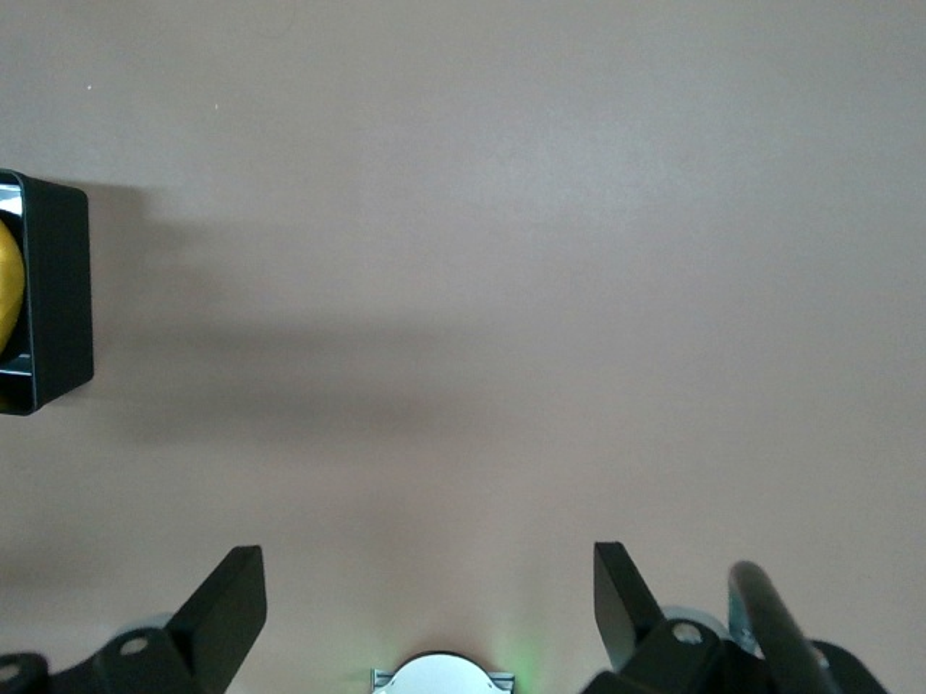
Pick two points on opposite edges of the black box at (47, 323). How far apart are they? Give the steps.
Actual span ~ 22.4 cm
Endpoints: (47, 182), (47, 402)
Span in pixels = 402 - 182 = 220 px
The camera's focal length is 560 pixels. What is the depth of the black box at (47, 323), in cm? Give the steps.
Depth = focal length * actual span / span in pixels = 560 * 22.4 / 220 = 57.0 cm
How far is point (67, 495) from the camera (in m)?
0.698
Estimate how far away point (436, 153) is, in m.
0.604
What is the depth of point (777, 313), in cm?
62.6
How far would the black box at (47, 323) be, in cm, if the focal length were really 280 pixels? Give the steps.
Depth = focal length * actual span / span in pixels = 280 * 22.4 / 220 = 28.5 cm
